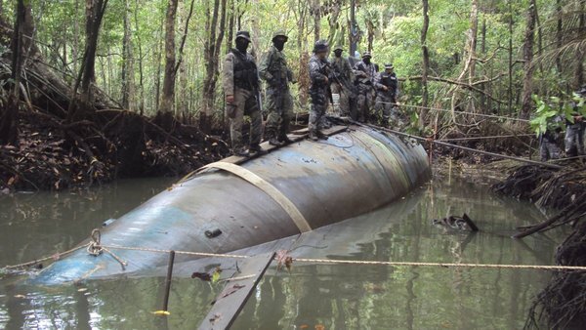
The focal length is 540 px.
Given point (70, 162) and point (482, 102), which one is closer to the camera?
point (70, 162)

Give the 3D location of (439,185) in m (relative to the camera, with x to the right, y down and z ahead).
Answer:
(3.40, 0.49, 12.55)

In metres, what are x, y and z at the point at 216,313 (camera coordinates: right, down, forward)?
(-0.53, 1.03, 3.71)

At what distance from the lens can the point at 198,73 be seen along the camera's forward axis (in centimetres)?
2842

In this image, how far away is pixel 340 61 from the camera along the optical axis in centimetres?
1102

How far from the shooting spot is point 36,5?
16094mm

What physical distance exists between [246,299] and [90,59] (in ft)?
28.0

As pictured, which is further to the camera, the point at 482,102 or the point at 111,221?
the point at 482,102

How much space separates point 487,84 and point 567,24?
9564 mm

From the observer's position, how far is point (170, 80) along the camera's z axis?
43.0ft

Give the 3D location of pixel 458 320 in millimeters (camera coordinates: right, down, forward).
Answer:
(1352, 1272, 4398)

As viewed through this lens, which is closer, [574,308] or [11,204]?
[574,308]

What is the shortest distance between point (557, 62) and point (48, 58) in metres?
14.1

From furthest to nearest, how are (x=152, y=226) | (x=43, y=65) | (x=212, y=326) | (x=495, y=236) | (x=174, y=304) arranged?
1. (x=43, y=65)
2. (x=495, y=236)
3. (x=152, y=226)
4. (x=174, y=304)
5. (x=212, y=326)

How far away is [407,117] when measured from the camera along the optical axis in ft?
60.5

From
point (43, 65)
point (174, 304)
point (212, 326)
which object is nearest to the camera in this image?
point (212, 326)

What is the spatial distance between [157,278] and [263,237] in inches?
58.3

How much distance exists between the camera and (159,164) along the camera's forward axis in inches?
508

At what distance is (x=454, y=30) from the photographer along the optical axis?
20.3m

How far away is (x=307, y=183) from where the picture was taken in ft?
24.3

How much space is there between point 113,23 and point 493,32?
14.3m

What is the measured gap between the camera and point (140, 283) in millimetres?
4855

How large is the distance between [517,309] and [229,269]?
2.64 metres
